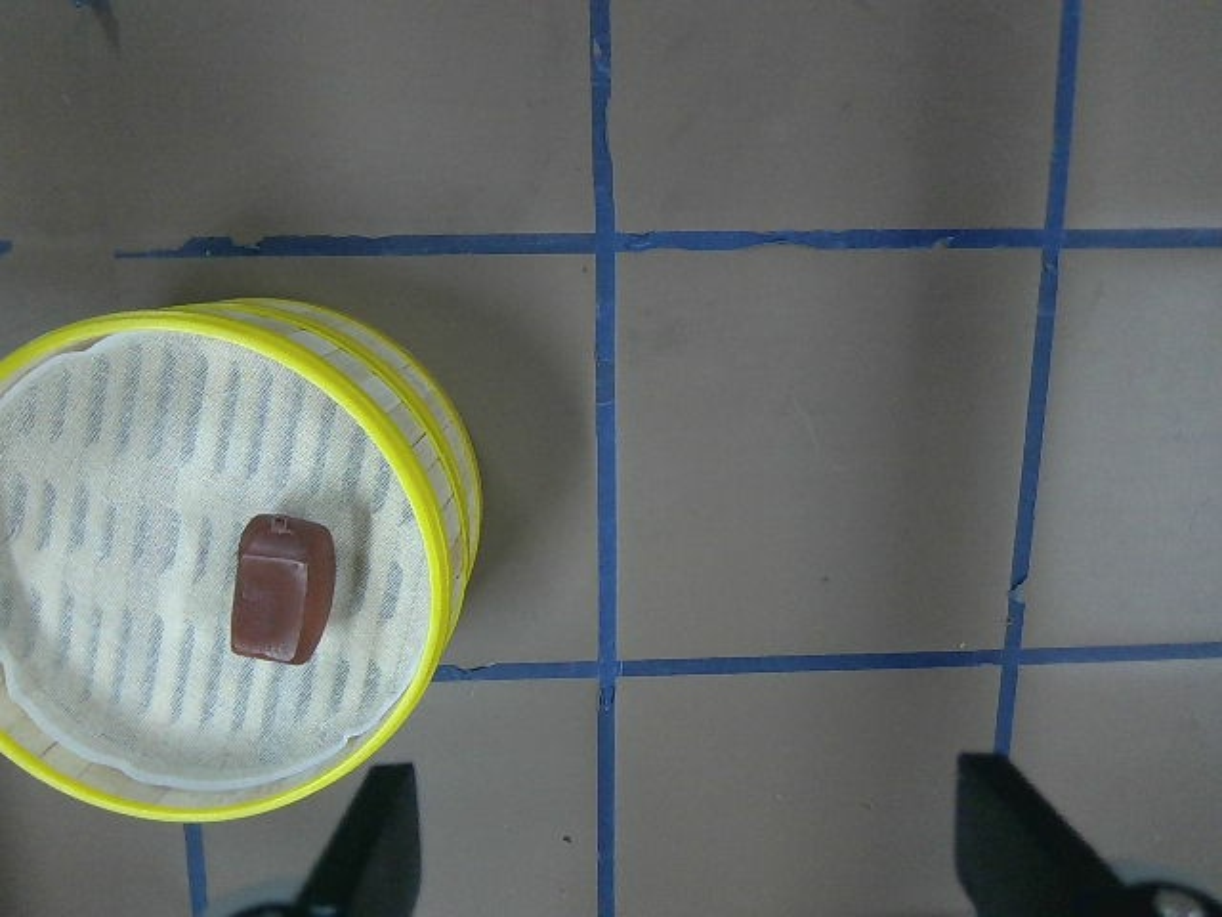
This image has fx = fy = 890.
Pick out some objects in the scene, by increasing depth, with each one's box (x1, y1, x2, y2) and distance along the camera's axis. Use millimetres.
- brown plastic object: [231, 514, 336, 665], 376 mm
- yellow rimmed round basket: [0, 298, 481, 821], 384 mm

